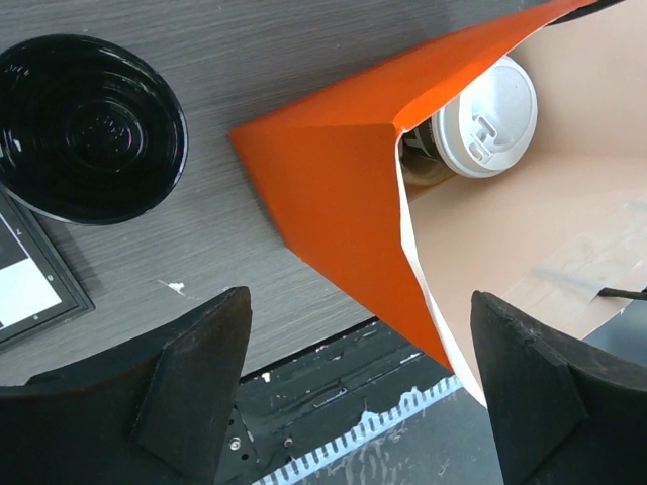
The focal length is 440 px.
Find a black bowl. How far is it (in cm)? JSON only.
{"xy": [81, 125], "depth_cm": 28.1}
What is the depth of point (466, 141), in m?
0.306
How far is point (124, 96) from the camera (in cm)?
27.7
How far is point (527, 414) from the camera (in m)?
0.098
